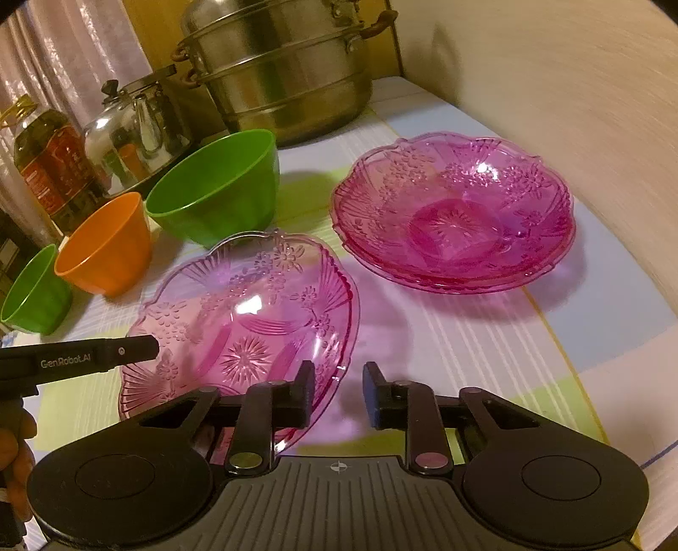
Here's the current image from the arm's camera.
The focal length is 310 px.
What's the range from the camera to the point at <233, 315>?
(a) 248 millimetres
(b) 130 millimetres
(a)
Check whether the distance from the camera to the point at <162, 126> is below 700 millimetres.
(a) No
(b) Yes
(b)
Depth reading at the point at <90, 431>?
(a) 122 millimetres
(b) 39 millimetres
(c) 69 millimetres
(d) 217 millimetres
(d)
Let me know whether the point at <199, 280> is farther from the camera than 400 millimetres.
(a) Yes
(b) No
(b)
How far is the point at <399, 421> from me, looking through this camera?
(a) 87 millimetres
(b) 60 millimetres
(a)
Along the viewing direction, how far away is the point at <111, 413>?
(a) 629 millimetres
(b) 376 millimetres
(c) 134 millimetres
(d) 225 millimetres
(d)
